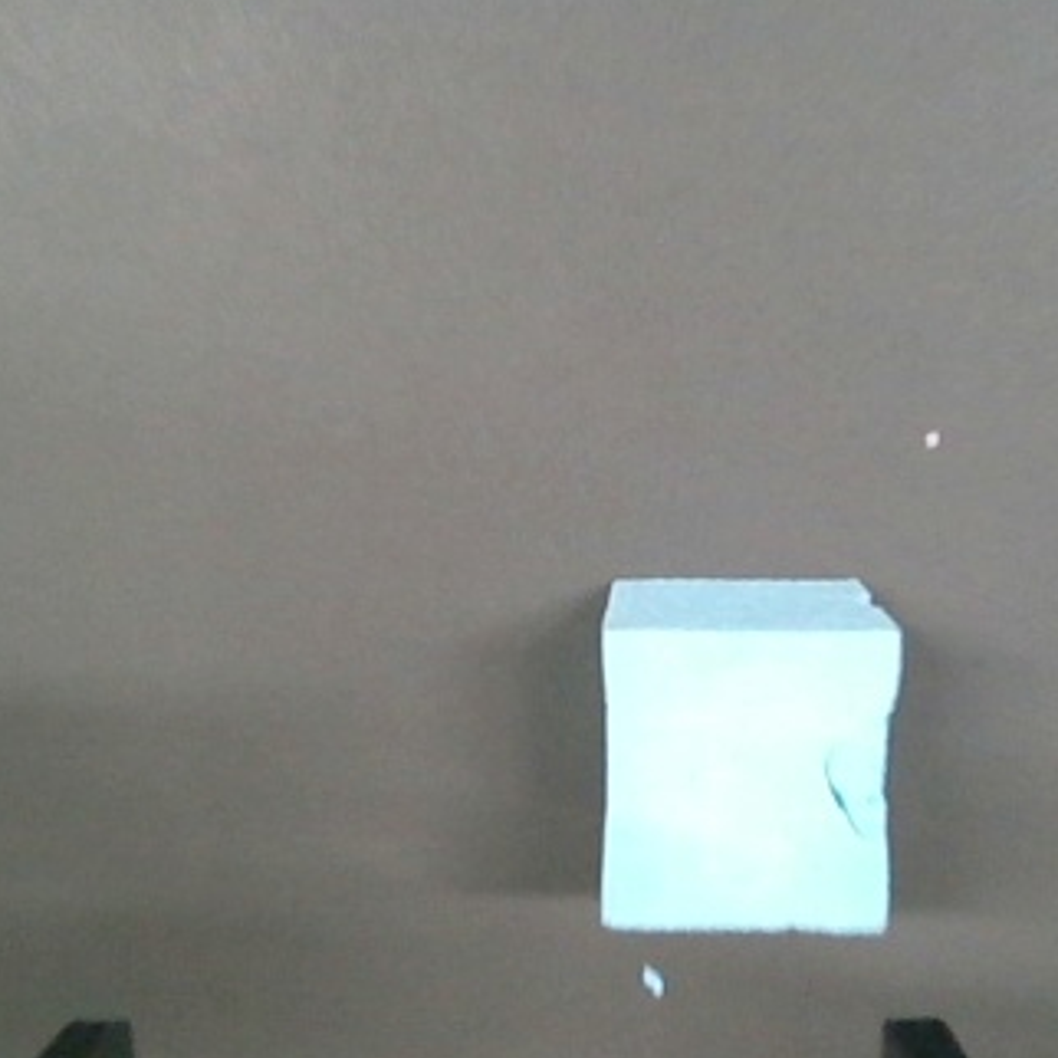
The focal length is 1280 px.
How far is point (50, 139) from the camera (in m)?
0.291
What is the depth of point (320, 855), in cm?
32.0
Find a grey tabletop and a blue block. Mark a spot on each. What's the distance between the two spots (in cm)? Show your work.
Grey tabletop: at (165, 320), depth: about 29.7 cm
Blue block: at (750, 757), depth: about 24.9 cm
Offset in the image plane: about 16.2 cm
Depth offset = 29.7 - 24.9 = 4.8 cm
Distance = sqrt(offset in the image plane^2 + depth offset^2) = sqrt(16.2^2 + 4.8^2) = 16.9 cm
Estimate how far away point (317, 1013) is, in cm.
32.8
